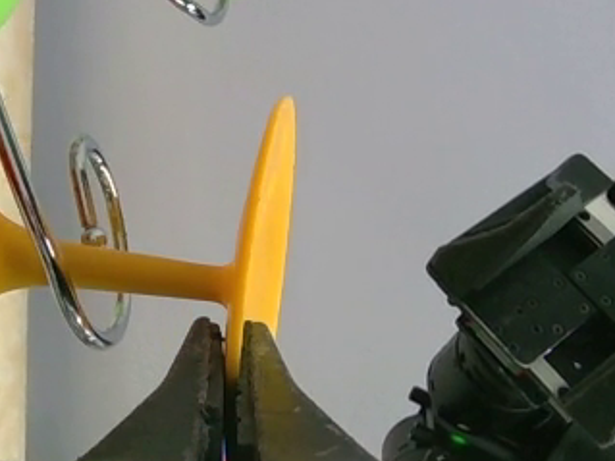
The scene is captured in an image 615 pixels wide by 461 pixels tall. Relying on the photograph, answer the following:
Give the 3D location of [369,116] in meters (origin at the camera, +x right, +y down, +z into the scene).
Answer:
(0.063, -0.119, 0.804)

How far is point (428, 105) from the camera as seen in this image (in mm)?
795

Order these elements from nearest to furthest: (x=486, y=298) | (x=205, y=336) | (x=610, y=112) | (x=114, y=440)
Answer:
(x=114, y=440) → (x=205, y=336) → (x=486, y=298) → (x=610, y=112)

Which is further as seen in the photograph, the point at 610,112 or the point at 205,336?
the point at 610,112

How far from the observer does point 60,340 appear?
0.844m

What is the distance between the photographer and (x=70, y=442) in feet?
2.754

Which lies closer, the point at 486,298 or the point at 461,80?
the point at 486,298

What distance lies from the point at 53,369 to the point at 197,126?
32.6 cm

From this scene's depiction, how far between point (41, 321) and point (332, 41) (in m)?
0.454

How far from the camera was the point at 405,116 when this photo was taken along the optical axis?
79.8 centimetres

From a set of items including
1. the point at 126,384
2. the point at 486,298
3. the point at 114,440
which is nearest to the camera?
the point at 114,440

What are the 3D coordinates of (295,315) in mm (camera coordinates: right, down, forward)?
(-14, 91, 806)

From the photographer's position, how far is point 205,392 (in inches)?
4.04

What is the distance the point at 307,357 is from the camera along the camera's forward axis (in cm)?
80.3

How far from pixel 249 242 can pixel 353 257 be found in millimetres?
660

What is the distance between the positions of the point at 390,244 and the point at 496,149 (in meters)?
0.142

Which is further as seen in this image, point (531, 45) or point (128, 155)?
point (128, 155)

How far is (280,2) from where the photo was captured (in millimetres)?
822

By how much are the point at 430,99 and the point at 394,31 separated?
82mm

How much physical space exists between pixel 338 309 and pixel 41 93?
41.7 cm

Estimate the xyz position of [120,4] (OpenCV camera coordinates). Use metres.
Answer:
(-0.215, -0.259, 0.849)

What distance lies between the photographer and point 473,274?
0.330m

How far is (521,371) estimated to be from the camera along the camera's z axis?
329 millimetres
